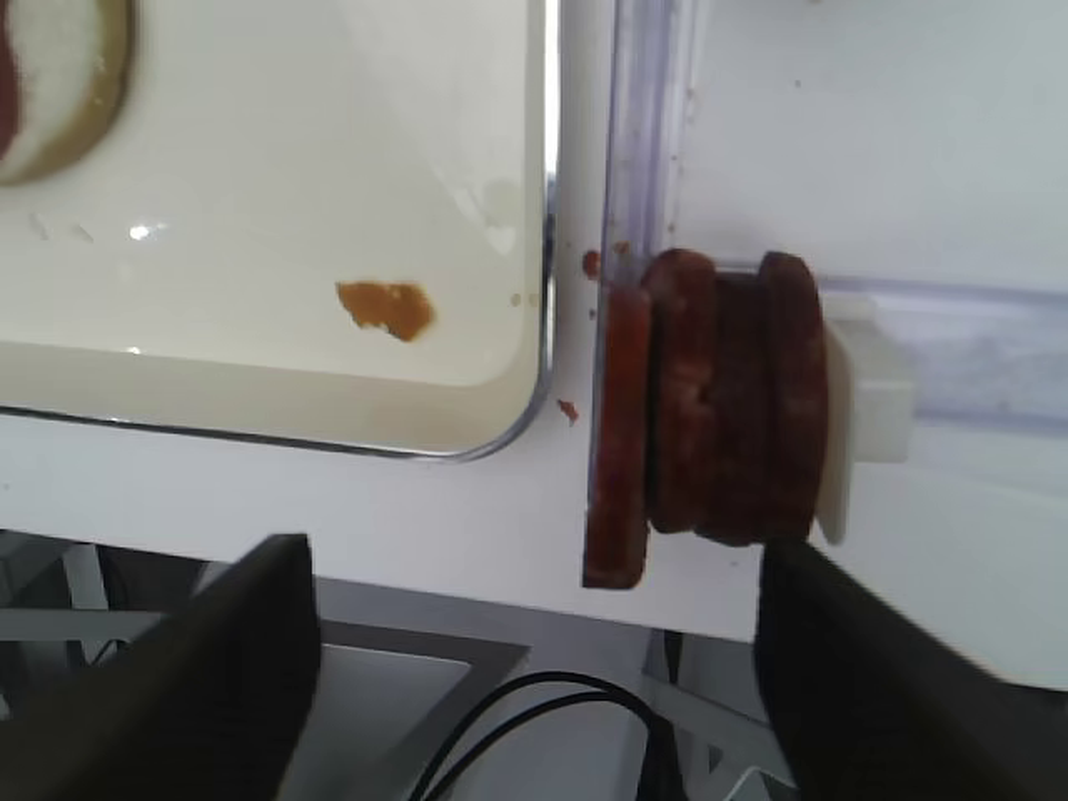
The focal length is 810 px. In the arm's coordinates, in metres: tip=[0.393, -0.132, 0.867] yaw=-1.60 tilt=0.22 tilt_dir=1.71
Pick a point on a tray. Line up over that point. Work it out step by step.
Tray: pixel (297, 149)
Where the gripper would land: (575, 487)
Offset right in the picture ≈ -0.082 m
Offset up in the picture ≈ 0.047 m
Picture right, in the arm's axes = (cos(yaw), sin(yaw)) = (cos(-1.60), sin(-1.60)) = (-0.029, -1.000)
Picture up, in the arm's axes = (-sin(yaw), cos(yaw)) = (1.000, -0.029)
Move = offset right · picture right + offset up · picture up = -0.082 · (-0.029, -1.000) + 0.047 · (1.000, -0.029) = (0.049, 0.081) m
Target = tip + move = (0.393, -0.132) + (0.049, 0.081) = (0.442, -0.051) m
Length of the move = √(0.049² + 0.081²) = 0.095 m
Lined up before the move (within 0.02 m)? 0.095 ≥ 0.02, so no
